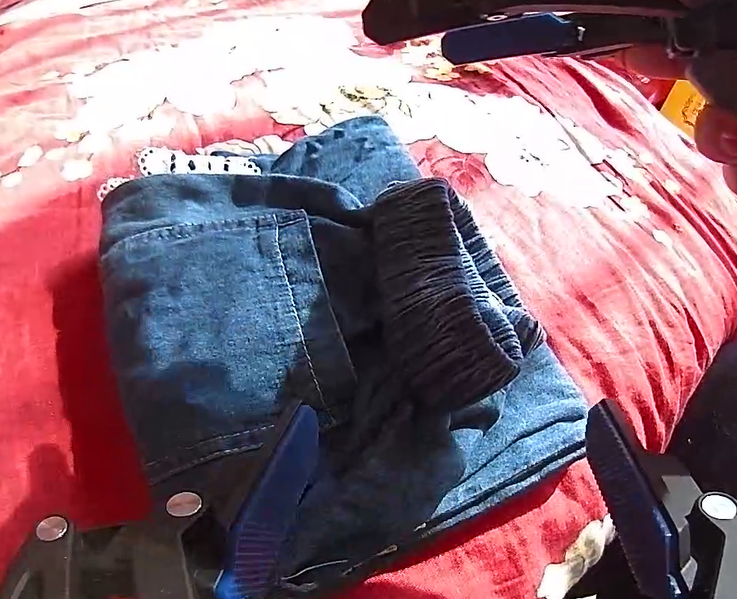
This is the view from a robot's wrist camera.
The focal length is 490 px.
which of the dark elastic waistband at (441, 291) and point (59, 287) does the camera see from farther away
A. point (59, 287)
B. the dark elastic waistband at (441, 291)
A.
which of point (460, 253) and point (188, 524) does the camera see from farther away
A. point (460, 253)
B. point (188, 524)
A.
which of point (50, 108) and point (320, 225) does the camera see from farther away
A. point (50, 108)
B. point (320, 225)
A.
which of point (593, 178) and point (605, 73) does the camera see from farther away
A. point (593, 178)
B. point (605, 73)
B.
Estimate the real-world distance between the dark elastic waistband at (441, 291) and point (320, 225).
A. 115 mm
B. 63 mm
B.
